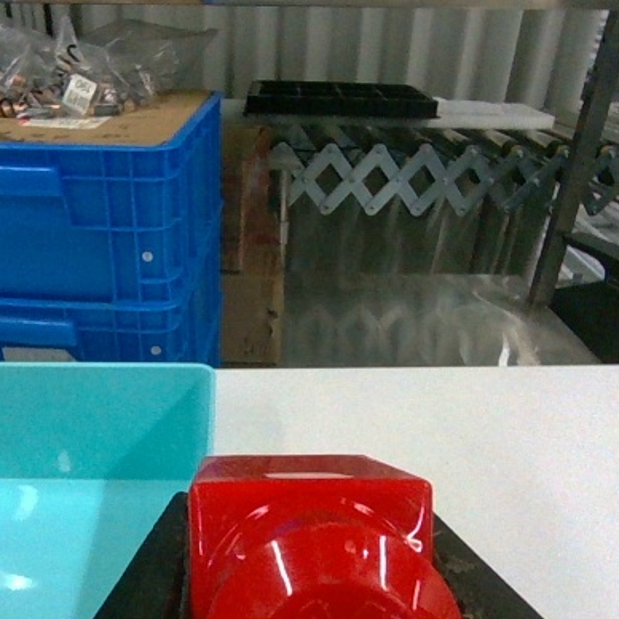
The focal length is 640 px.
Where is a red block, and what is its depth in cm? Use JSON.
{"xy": [310, 602], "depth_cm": 6.4}
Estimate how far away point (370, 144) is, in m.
1.47
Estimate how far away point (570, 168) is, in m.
1.24
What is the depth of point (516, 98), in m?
2.00
